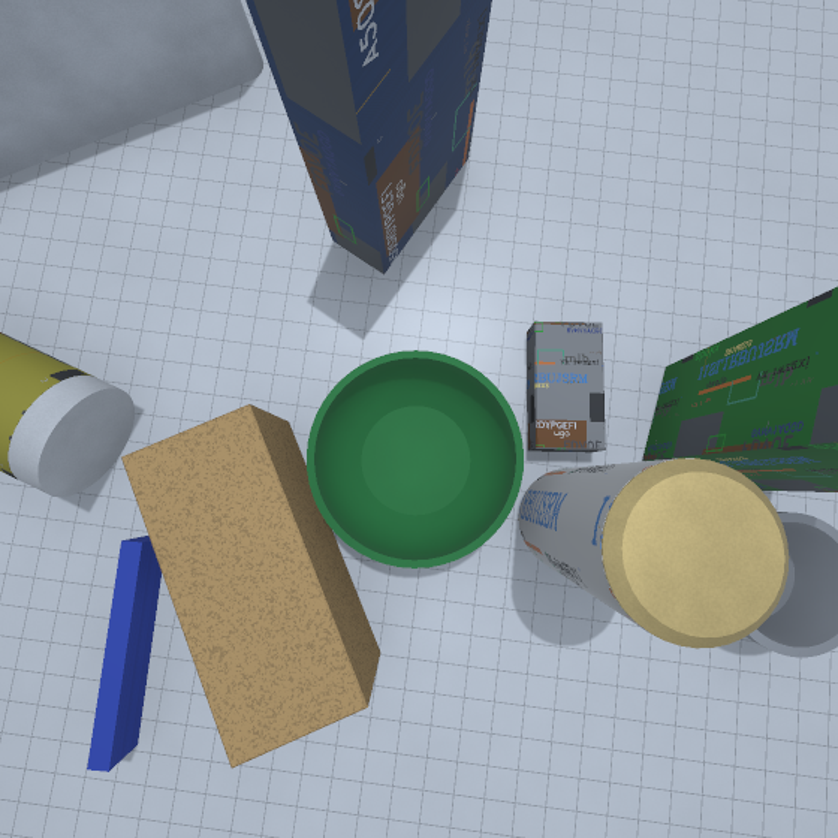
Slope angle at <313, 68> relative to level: 90 degrees
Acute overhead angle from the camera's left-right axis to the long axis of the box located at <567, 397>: 89 degrees
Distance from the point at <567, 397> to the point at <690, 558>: 129 mm
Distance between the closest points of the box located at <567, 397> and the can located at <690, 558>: 9 mm
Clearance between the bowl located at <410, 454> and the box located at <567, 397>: 13 mm
